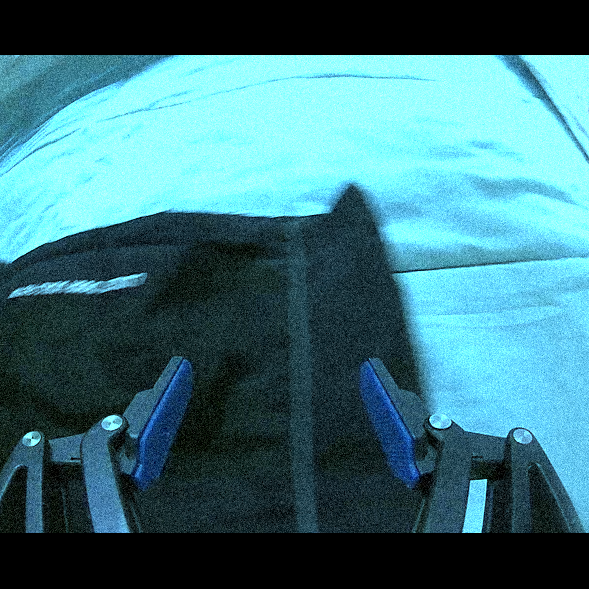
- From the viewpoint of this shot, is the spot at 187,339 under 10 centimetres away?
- no
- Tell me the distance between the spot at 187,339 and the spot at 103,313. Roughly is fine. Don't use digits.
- ten centimetres
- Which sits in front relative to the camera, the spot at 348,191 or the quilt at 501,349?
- the quilt at 501,349
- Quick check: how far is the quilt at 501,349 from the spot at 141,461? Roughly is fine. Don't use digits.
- thirty-one centimetres
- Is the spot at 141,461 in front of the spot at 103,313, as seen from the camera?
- yes
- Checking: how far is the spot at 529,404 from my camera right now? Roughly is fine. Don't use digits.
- twenty-two centimetres
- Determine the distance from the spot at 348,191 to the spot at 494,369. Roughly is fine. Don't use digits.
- twenty-six centimetres
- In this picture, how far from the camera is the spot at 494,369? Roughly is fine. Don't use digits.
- twenty-five centimetres
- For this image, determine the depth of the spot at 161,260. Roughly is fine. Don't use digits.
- twenty-nine centimetres
